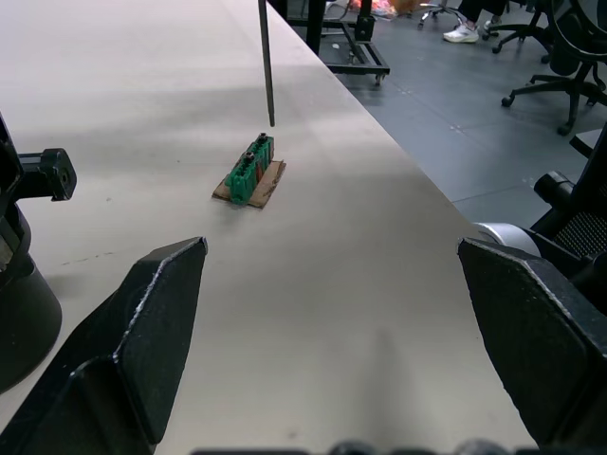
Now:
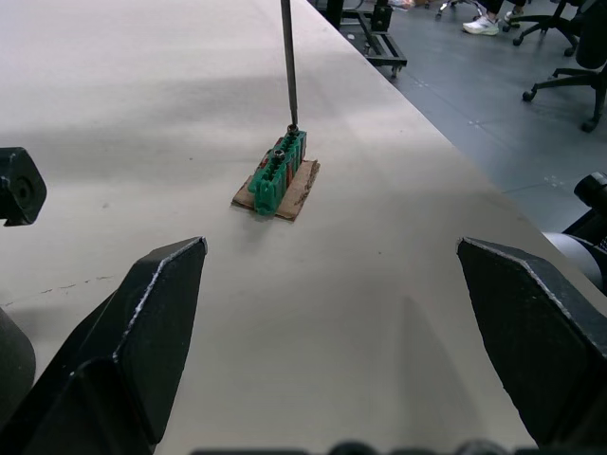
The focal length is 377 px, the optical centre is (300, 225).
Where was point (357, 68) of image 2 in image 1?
[323, 82]
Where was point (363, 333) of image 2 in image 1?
[311, 288]
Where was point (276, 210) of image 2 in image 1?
[248, 200]
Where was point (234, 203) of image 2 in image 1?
[214, 196]
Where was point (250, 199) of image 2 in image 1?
[227, 192]
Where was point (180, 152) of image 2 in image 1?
[169, 155]
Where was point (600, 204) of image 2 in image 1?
[556, 200]
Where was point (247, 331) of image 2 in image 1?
[222, 288]
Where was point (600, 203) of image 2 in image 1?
[556, 199]
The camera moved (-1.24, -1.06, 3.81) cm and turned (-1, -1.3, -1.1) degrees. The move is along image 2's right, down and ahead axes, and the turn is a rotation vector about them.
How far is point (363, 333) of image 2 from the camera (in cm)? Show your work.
Same point in image 1: (311, 288)
Lens distortion: small
Without the rotation = (311, 288) rotated by (1, 1.3, 1.1) degrees = (318, 282)
Disparity in y = 282 - 333 = -51 px
Pixels from centre = 282 - 225 = 57 px
Depth = (focal length × move down - pixels from centre × move ahead) / disparity = (377 × (-1.06) - 57 × 3.81) / (-51) = (-399.62 - 217.17) / (-51) = -616.79 / (-51) = 12.1 cm
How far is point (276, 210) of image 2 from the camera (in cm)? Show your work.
Same point in image 1: (248, 200)
Lens distortion: small
Without the rotation = (248, 200) rotated by (1, 1.3, 1.1) degrees = (257, 193)
Disparity in x = 257 - 276 = -19 px
Pixels from centre = 257 - 300 = -43 px
Depth = (focal length × move right - pixels from centre × move ahead) / disparity = (377 × (-1.24) - (-43) × 3.81) / (-19) = (-467.48 - (-163.83)) / (-19) = -303.65 / (-19) = 16.0 cm
